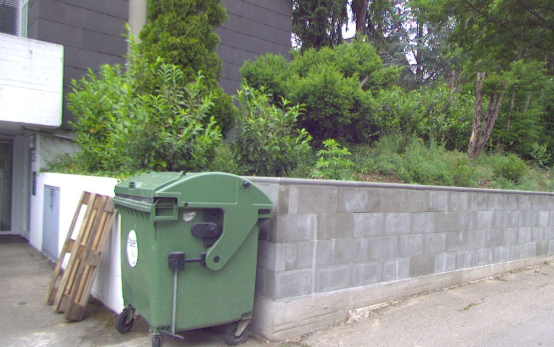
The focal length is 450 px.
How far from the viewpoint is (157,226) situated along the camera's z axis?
3436mm

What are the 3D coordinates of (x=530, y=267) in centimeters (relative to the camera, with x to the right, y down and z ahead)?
(411, 145, 701)

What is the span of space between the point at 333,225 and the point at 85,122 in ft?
15.1

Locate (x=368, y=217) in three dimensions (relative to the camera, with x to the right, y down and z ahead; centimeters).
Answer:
(98, 45, 476)

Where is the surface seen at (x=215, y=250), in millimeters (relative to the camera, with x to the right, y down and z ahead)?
(-474, 577, 3578)

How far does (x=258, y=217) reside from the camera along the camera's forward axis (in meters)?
3.77

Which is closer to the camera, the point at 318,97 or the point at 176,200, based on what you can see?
the point at 176,200

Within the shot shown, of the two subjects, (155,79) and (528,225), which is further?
(528,225)

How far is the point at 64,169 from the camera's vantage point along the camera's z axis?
7.31m

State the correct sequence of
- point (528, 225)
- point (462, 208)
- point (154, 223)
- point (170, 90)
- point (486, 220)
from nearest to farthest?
point (154, 223)
point (170, 90)
point (462, 208)
point (486, 220)
point (528, 225)

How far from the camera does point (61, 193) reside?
6832 mm

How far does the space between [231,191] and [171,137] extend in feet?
4.67

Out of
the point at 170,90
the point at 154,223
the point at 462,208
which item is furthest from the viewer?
the point at 462,208

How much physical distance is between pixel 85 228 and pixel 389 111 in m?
7.30

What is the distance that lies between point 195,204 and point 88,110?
4478mm

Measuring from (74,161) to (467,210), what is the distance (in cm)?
633

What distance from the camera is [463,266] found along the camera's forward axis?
5908 millimetres

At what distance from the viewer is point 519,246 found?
6.84 m

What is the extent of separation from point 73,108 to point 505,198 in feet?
22.5

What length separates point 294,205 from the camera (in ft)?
13.6

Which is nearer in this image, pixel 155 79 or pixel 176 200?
pixel 176 200

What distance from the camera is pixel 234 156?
5.94 m

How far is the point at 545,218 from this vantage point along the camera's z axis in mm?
7299
